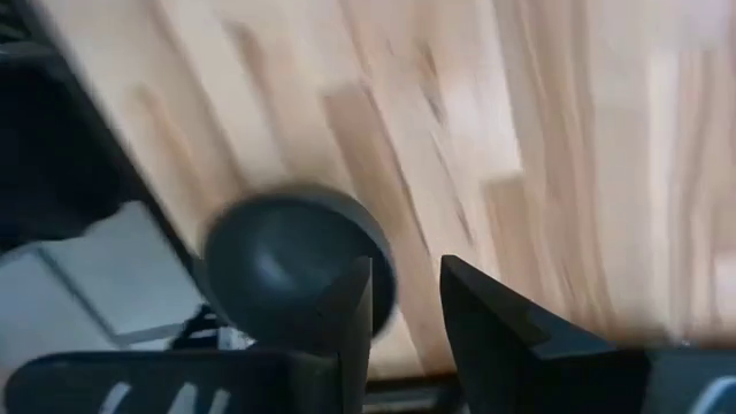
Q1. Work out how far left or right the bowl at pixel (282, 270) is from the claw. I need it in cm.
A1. left: 9.1 centimeters

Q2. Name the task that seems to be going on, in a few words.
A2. Possibly picking up or placing a bowl

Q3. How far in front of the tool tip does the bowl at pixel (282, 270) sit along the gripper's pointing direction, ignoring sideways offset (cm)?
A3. 18.9 centimeters

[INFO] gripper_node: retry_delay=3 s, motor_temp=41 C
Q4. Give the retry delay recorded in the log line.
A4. 3 s

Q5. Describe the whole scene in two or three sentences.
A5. A dark, round bowl sits near the edge of a light wooden surface with brown streaks. Two black gripper fingers reach in from the bottom of the view, one of them overlapping the bowl. The picture is blurry, and beyond the surface's edge on the left there are dark shapes and a pale, tile-like area.

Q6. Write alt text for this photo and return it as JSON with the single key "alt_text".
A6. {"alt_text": "Blurry wrist-camera view of a dark round bowl on a striped wooden surface, with black gripper fingers at the bottom edge."}

